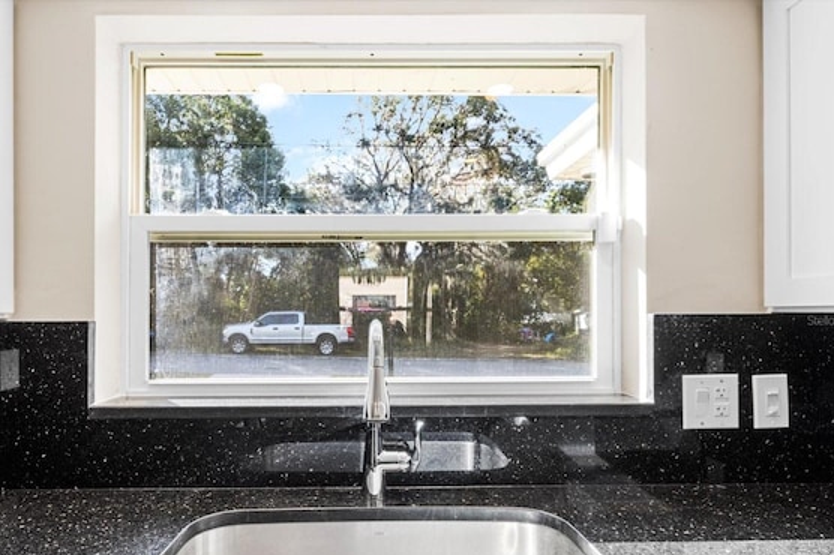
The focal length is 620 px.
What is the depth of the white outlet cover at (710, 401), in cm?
139.8
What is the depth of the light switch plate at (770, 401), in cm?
140.2
